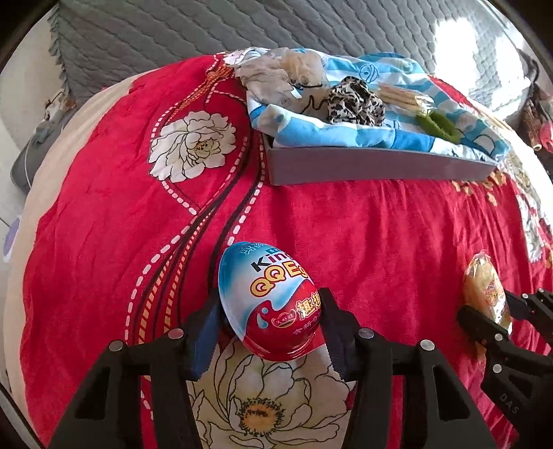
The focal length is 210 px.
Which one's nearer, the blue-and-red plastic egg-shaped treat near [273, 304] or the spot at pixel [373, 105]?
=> the blue-and-red plastic egg-shaped treat near [273, 304]
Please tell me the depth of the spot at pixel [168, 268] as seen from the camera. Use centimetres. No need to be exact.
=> about 13cm
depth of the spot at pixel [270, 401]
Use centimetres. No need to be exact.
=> about 10cm
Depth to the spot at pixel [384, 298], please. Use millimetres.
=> about 128mm
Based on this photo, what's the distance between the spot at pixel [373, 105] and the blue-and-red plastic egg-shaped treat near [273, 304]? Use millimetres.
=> about 216mm
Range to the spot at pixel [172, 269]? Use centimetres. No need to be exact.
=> about 13cm
